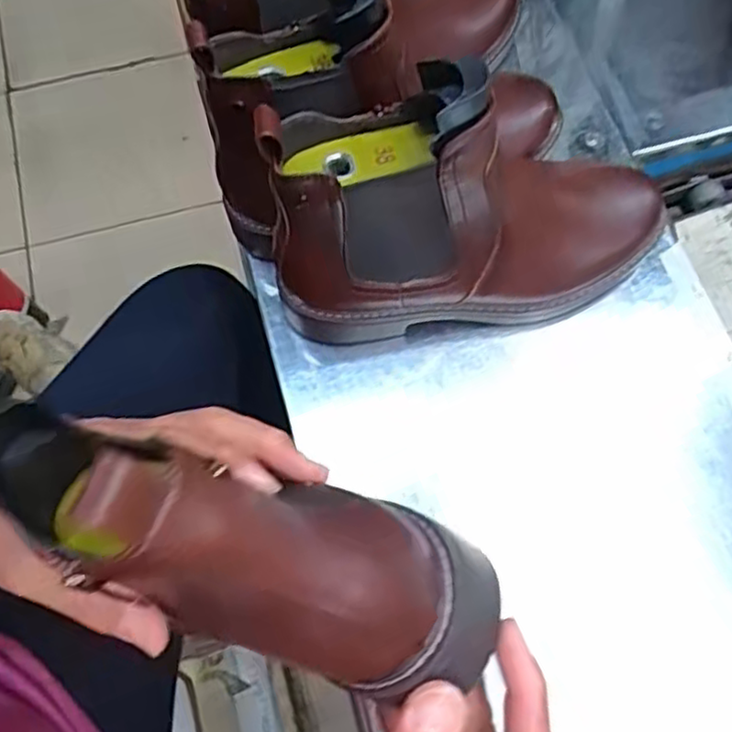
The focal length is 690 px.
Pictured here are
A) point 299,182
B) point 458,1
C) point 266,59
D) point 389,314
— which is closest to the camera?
point 299,182

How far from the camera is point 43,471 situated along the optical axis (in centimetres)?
24.0

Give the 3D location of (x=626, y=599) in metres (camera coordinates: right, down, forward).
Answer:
(0.160, 0.144, 0.424)

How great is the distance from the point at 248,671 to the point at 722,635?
22.06 inches

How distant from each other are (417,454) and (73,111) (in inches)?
56.46

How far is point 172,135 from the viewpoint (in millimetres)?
1578

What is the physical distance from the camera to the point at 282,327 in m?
0.470

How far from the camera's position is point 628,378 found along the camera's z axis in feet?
1.495

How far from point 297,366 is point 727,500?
28.5 cm

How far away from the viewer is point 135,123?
156.9 cm

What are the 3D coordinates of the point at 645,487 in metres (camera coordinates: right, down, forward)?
(0.177, 0.077, 0.435)

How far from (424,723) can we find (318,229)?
0.250 m

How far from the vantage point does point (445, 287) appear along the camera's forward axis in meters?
0.429

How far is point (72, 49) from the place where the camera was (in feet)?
4.793

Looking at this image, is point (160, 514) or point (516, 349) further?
point (516, 349)

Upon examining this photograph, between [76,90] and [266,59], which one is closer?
[266,59]

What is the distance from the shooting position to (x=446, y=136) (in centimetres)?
33.7

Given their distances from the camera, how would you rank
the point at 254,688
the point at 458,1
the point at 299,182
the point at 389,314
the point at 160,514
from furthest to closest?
the point at 254,688 → the point at 458,1 → the point at 389,314 → the point at 299,182 → the point at 160,514

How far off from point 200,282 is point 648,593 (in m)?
0.400

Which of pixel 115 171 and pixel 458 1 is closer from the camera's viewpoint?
pixel 458 1

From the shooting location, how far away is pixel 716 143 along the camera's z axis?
55.1 centimetres

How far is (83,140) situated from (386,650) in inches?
63.46

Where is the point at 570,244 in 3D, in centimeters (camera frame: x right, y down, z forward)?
(13.4, -8.0, 45.2)
